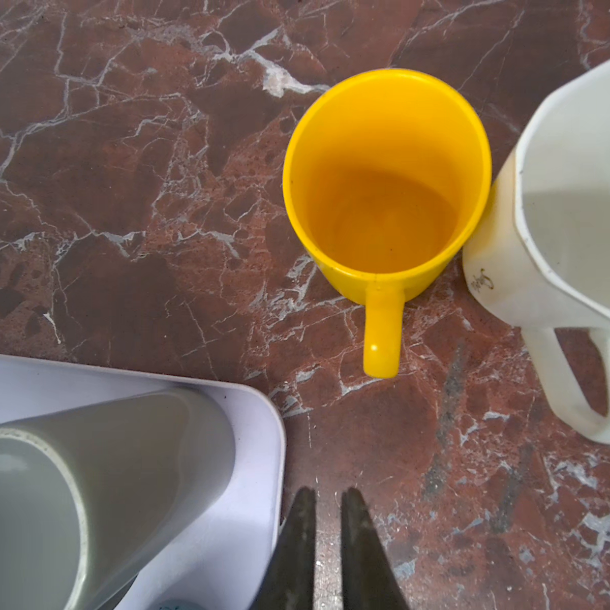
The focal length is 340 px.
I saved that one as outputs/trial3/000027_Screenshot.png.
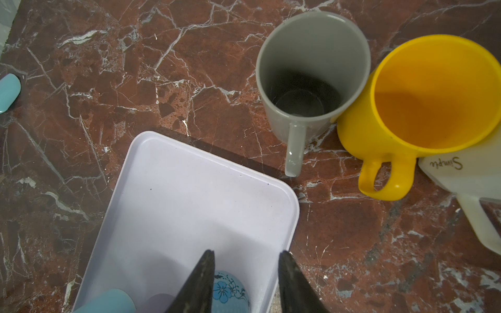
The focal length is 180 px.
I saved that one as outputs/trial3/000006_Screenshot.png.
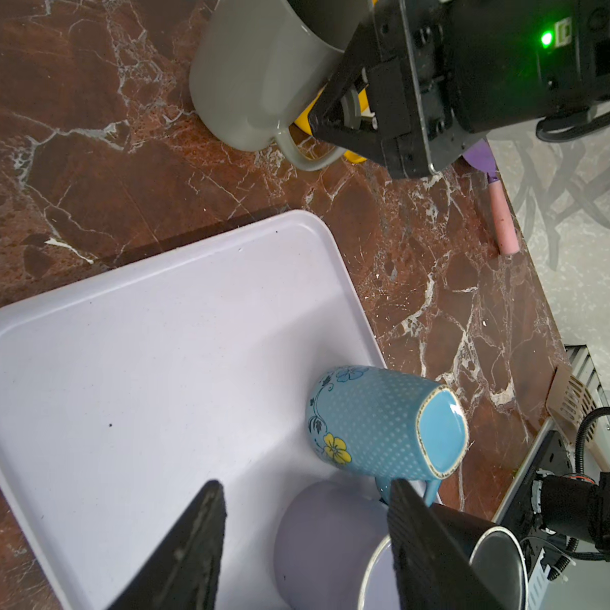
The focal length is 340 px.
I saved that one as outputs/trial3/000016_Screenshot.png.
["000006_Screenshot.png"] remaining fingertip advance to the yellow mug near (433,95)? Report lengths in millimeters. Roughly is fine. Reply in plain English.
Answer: 108 mm from the fingertips.
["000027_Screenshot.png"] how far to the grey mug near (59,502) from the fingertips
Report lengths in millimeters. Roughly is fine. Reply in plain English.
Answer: Around 96 mm to the grey mug near (59,502).
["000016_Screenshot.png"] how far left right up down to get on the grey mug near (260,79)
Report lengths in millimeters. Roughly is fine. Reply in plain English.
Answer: Shift 26 mm left and 109 mm up.
